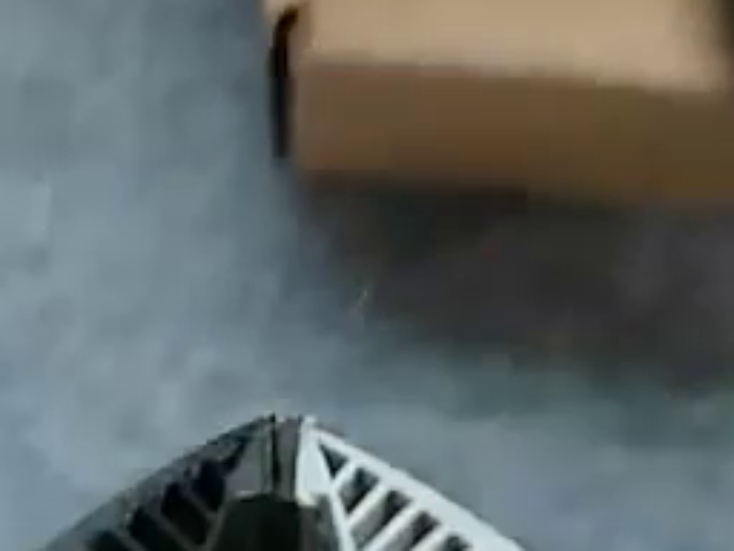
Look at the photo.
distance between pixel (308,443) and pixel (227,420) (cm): 10.4
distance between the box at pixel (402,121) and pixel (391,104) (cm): 0.6
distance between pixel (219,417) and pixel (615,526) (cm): 7.0
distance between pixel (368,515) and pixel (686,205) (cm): 15.0
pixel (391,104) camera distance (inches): 8.6
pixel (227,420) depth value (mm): 221
